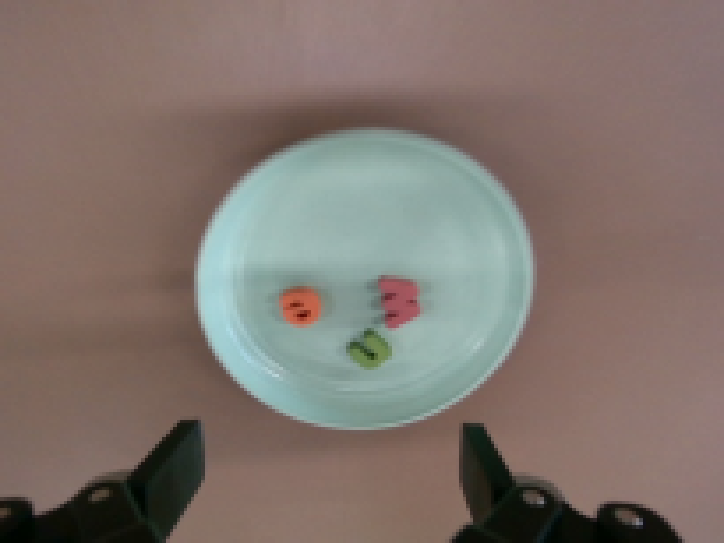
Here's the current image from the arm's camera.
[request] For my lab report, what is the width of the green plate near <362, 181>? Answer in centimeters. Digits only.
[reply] 20.1
